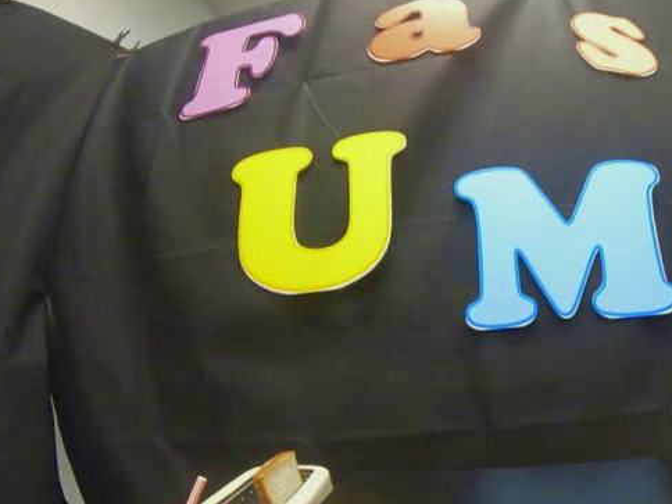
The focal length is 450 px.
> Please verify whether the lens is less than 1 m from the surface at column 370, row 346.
Yes.
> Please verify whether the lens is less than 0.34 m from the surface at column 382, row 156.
No.
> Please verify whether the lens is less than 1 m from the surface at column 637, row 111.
Yes.
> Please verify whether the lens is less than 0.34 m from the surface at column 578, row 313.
No.
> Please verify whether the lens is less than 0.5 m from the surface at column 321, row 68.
No.
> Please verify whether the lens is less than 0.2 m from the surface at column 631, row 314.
No.
